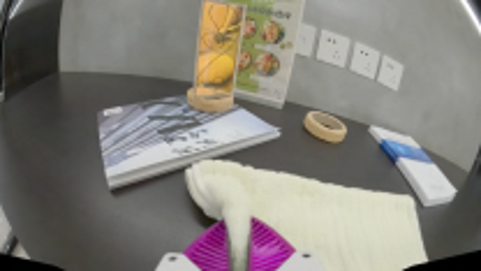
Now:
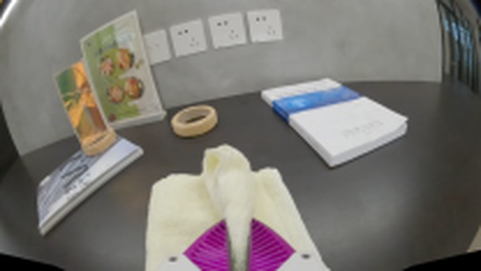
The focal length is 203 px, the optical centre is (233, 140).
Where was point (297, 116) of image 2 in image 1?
[404, 161]
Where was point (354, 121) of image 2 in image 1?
[433, 180]
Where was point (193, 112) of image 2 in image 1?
[321, 117]
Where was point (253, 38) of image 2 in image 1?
[378, 78]
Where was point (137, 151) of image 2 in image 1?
[274, 132]
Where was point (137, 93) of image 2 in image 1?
[266, 71]
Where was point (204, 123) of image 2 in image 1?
[340, 134]
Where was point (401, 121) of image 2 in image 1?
[452, 191]
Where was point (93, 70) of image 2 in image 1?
hidden
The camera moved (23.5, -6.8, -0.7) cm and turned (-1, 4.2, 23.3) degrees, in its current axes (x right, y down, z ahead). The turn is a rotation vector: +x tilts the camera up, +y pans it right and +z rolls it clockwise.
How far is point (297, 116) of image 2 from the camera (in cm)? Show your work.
Same point in image 1: (404, 161)
Lens distortion: too large to triangulate
Depth by eye: about 37.2 cm
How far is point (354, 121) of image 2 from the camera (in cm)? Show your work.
Same point in image 1: (433, 180)
Lens distortion: too large to triangulate
Depth by eye: about 32.4 cm
